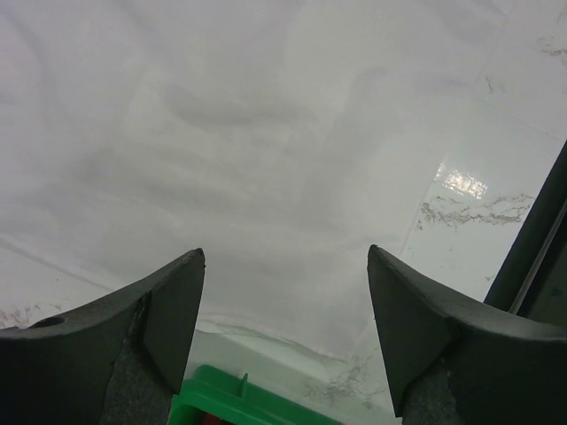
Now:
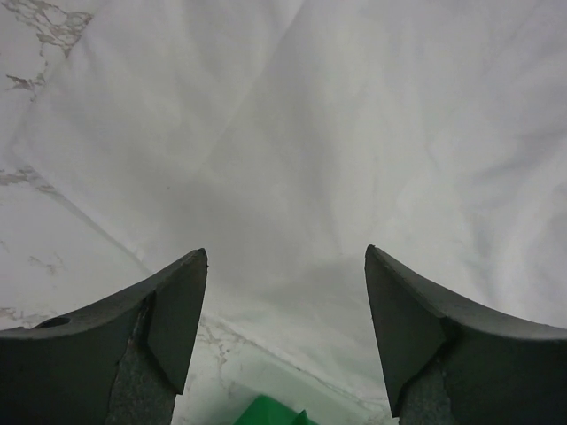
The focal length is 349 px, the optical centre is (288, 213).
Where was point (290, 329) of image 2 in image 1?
[212, 288]
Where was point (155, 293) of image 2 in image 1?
on the gripper
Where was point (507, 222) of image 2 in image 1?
[412, 133]
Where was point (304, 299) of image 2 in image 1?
[218, 254]
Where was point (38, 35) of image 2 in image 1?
out of view
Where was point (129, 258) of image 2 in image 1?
[47, 242]
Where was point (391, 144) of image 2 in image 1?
[258, 84]
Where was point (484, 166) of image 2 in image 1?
[363, 82]
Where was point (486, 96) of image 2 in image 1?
[340, 16]
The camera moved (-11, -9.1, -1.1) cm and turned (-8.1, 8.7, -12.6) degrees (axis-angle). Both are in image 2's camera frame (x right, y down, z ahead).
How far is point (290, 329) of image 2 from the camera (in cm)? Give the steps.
Same point in image 1: (212, 288)
Lens distortion: small
With the camera's turn undone = (212, 288) rotated by (8.1, -8.7, 12.6) degrees = (146, 216)
Shift in x = 146 - 290 = -144 px
Pixels from centre = 146 - 288 = -142 px
Depth = (focal length * move right - pixels from centre * move ahead) / shift = (349 * (-11) - (-142) * (-1.1)) / (-144) = (-3839 - 156.2) / (-144) = -3995.2 / (-144) = 27.7 cm
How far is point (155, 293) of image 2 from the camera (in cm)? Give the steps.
Same point in image 1: it moves with the camera, so can't triangulate
Depth: about 9.3 cm
